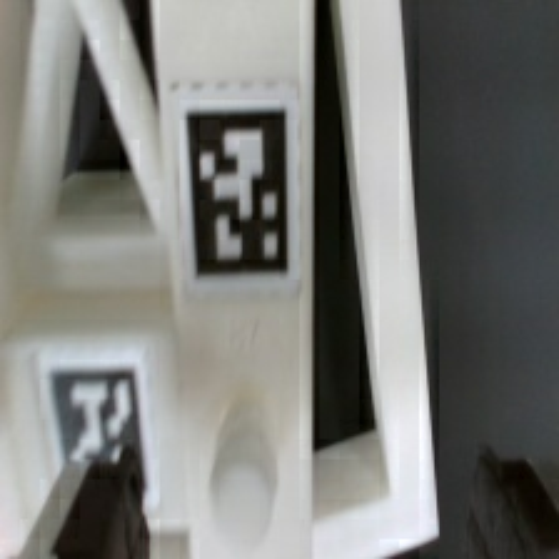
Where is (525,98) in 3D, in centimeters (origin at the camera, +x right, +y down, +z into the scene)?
(10.8, -4.5, 17.7)

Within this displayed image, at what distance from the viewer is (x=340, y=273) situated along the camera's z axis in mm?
190

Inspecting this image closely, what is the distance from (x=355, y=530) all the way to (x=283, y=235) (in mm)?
134

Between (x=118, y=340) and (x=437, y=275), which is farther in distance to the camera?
(x=437, y=275)

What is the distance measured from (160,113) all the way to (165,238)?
0.73 inches

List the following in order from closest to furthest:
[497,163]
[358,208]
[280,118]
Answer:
[280,118], [358,208], [497,163]

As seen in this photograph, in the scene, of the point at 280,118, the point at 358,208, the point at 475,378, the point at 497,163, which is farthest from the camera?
the point at 475,378

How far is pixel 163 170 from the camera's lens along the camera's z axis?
0.088m

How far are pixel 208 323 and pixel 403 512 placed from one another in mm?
138

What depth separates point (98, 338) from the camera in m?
0.088

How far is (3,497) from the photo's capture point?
0.094 metres

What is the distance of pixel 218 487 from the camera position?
0.079 meters

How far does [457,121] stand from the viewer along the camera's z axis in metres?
0.179

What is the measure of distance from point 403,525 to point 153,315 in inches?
5.76

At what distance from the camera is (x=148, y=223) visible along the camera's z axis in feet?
0.304

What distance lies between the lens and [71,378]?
0.089m

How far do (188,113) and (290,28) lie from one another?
0.072 feet

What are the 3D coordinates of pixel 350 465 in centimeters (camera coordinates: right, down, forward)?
(3.3, 5.3, 19.5)

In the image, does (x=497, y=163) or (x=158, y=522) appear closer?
(x=158, y=522)

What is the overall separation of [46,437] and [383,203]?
121 mm

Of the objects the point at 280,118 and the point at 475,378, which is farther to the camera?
the point at 475,378

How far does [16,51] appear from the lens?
84 mm

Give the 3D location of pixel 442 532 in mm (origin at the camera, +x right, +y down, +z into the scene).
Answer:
(91, 83, 226)
